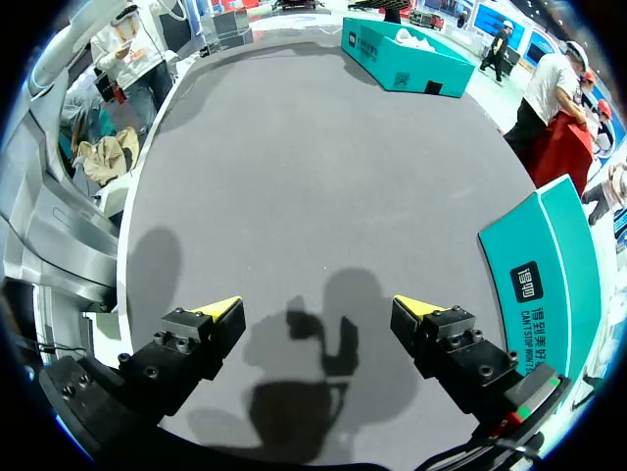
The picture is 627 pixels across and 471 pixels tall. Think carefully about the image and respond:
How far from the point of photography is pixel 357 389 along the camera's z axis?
0.639ft

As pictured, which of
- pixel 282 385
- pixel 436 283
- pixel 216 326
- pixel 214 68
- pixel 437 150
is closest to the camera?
pixel 216 326

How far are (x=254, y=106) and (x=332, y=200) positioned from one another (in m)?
0.304

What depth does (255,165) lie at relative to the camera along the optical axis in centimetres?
32.5

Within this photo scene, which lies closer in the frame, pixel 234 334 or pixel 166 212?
pixel 234 334

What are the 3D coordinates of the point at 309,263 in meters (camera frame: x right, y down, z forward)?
(-0.011, 0.048, 0.261)

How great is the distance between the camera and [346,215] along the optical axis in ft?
0.946

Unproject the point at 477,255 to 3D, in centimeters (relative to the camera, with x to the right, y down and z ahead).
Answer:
(25.7, 4.8, 25.9)

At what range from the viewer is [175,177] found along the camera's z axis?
32.4 cm

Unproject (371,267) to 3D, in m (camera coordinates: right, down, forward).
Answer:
(0.070, 0.053, 0.258)

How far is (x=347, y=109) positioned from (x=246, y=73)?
0.373m

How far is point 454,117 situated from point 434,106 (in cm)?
6.0

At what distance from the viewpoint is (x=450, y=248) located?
0.266 m

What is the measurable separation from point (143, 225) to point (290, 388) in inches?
14.29

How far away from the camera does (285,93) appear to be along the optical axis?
0.417m

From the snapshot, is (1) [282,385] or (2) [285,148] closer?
(1) [282,385]

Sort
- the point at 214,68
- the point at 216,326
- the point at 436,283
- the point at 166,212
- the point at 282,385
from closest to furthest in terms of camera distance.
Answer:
the point at 216,326 < the point at 282,385 < the point at 436,283 < the point at 166,212 < the point at 214,68

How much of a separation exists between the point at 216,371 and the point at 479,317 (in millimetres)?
337

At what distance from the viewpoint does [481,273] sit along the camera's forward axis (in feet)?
0.812

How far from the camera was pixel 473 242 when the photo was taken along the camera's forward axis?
26.8 cm

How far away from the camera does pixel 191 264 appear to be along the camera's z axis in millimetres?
259

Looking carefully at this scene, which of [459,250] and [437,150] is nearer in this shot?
[459,250]

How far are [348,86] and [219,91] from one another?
35.1 cm
